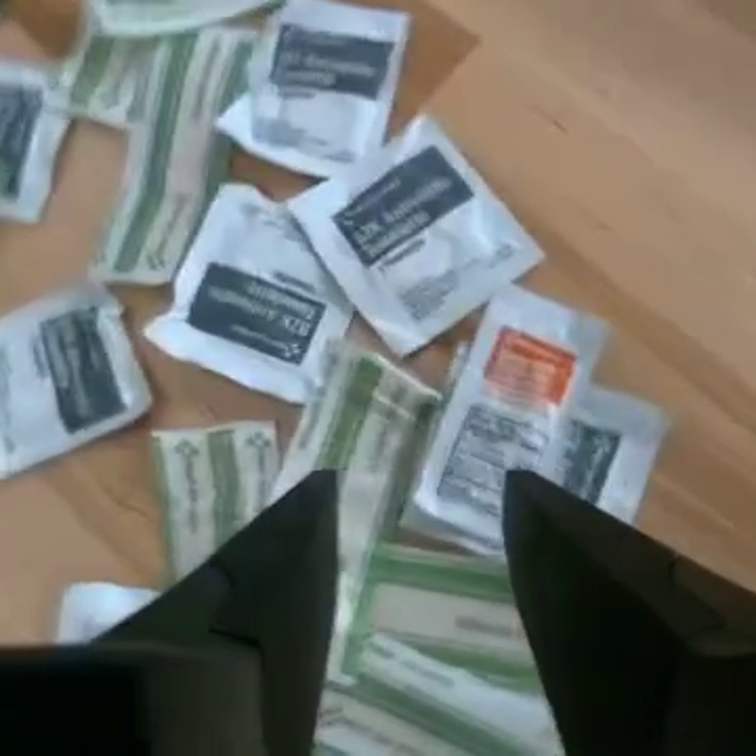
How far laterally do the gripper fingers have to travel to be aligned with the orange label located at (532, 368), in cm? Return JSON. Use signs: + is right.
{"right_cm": 3.2}
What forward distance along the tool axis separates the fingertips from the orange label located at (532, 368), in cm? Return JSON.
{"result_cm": 7.1}
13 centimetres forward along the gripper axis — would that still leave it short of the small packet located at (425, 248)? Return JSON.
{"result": false}
